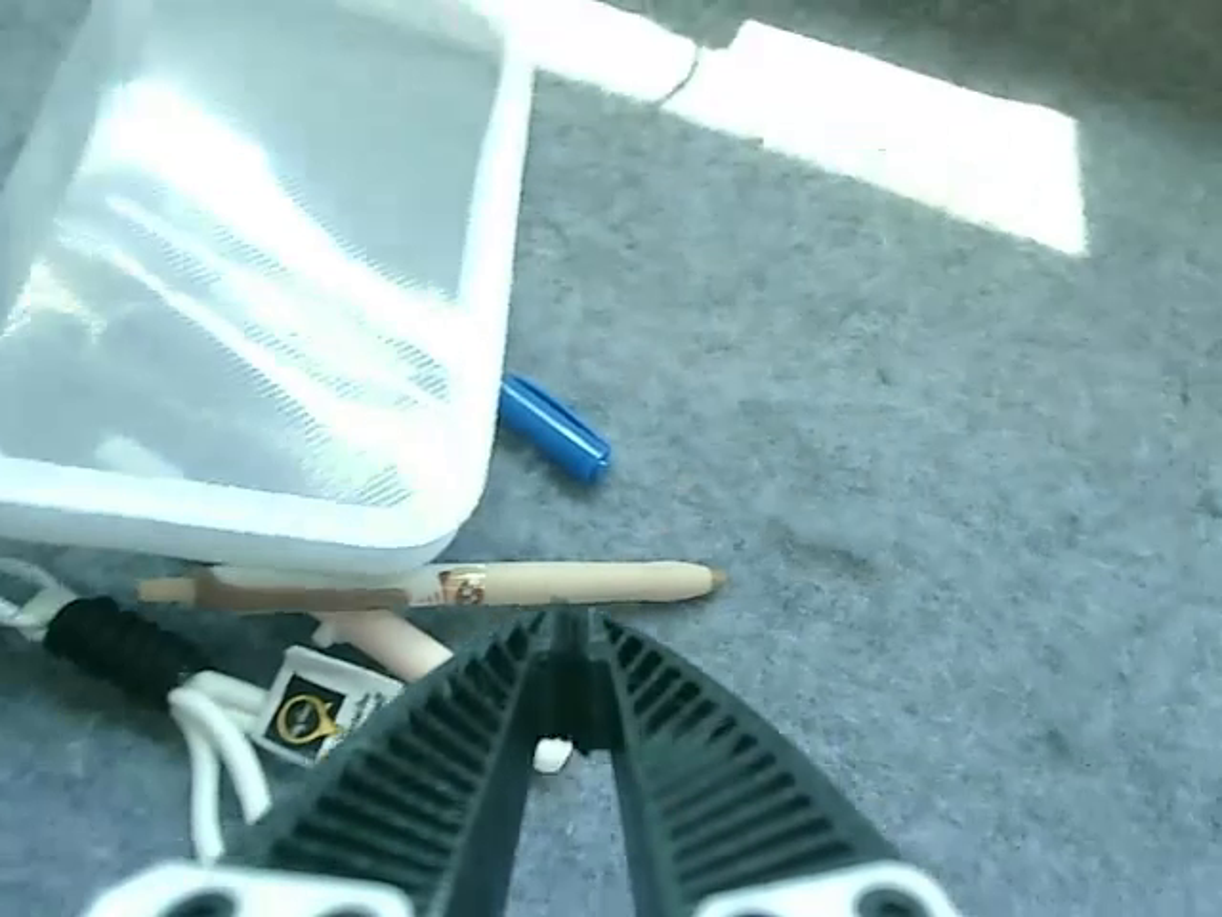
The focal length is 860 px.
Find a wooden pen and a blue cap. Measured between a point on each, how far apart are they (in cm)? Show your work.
Wooden pen: at (461, 587), depth ≈ 21.5 cm
Blue cap: at (556, 426), depth ≈ 24.2 cm
Offset in the image plane ≈ 4.6 cm
Depth offset = 24.2 − 21.5 = 2.7 cm
Straight-line distance = √(offset in the image plane² + depth offset²) = √(4.6² + 2.7²) = 5.3 cm
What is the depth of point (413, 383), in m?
0.247
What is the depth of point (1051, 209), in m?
0.326
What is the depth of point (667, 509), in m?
0.250
